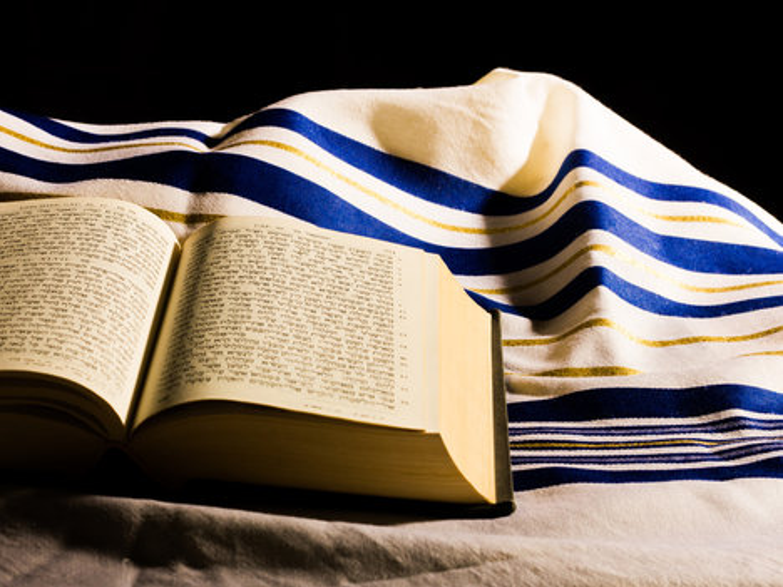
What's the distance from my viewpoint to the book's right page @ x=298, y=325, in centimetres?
57.8 centimetres
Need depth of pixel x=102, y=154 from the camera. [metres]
0.728 metres
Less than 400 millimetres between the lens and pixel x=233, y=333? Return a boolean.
False
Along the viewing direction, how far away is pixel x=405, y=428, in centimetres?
54.5 centimetres
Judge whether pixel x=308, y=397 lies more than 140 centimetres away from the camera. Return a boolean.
False
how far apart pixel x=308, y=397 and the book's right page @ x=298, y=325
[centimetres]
4.2 centimetres
